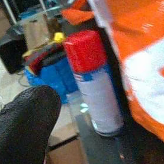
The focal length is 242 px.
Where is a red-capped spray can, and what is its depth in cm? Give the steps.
Position in the image: (96, 86)
Endpoints: (79, 89), (110, 78)
Span in pixels = √((110 - 79)² + (89 - 78)²) = 33 px
Real span ≈ 5.6 cm
Distance = focal length · real span / span in pixels = 242 · 5.6 / 33 = 41.1 cm
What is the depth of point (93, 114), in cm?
43.5
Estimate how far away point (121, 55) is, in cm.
31.6
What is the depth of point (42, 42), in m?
1.453
